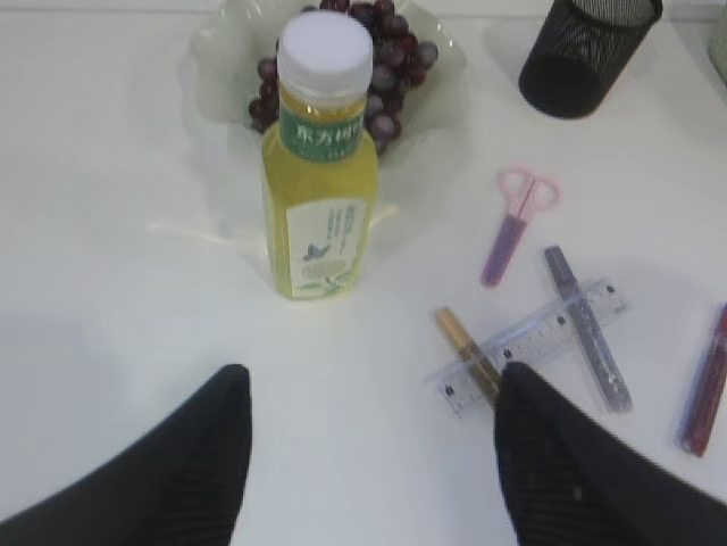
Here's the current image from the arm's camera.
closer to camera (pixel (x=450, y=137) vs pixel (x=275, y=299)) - Pixel (x=275, y=299).
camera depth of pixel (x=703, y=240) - 46.1 centimeters.
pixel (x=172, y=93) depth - 47.6 centimeters.
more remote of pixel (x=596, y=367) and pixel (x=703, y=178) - Pixel (x=703, y=178).
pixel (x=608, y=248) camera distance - 44.6 centimeters.
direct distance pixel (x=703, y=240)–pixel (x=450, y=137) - 22.4 centimeters.
